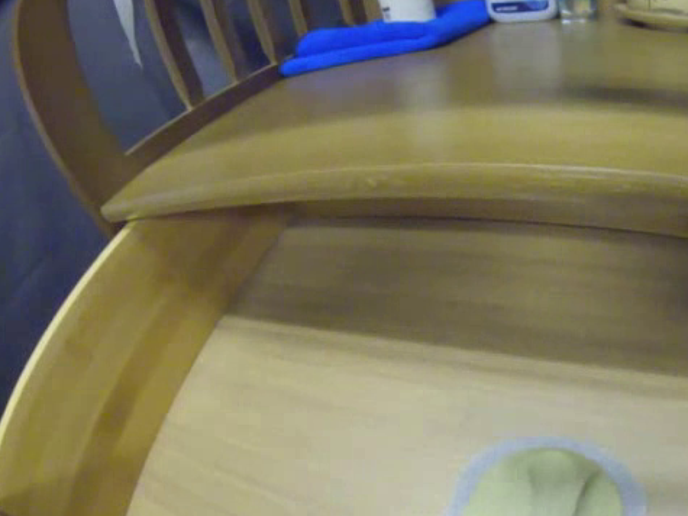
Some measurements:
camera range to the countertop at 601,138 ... 126 mm
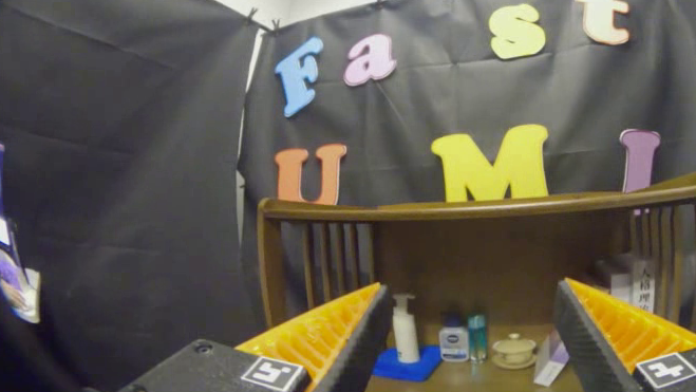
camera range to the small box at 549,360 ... 423 mm
